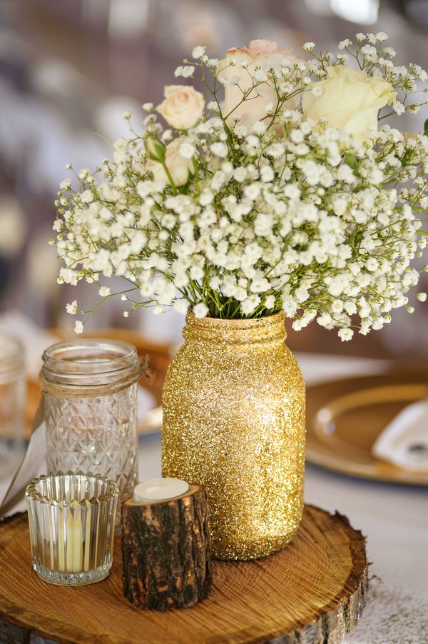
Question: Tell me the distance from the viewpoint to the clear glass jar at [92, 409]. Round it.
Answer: 33in.

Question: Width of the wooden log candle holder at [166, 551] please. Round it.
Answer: 2in.

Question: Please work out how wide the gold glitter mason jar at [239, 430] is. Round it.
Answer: 4in.

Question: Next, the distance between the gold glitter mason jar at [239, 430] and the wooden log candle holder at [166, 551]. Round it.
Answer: 4in.

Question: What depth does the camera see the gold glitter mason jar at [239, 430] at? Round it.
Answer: 31in.

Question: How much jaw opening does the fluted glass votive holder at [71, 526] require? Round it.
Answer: 2in.

